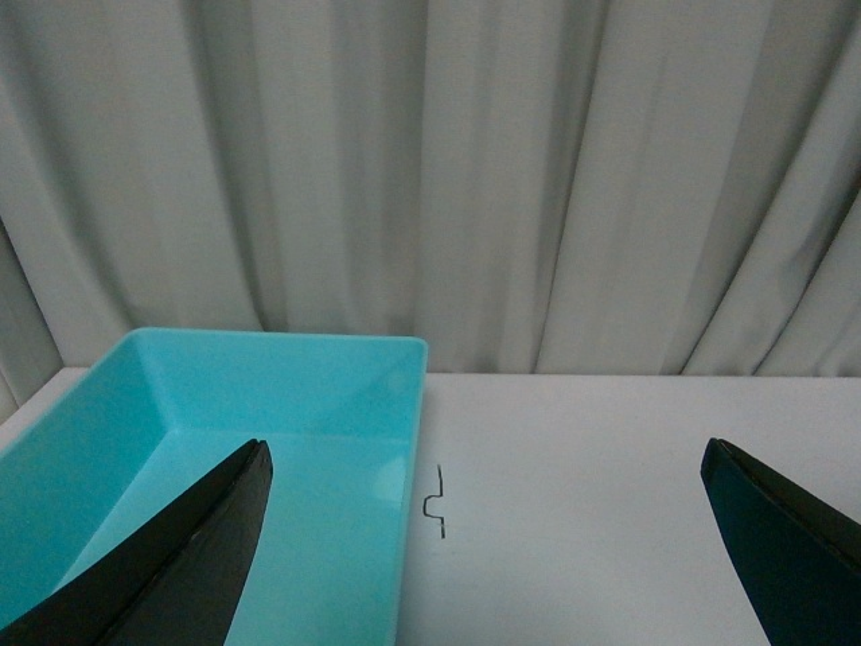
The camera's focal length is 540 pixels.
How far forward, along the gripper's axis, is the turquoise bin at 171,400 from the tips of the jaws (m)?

0.296 m.

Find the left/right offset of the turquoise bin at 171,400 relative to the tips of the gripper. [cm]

23.4 cm left.

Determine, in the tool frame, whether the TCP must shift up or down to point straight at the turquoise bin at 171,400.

Down.

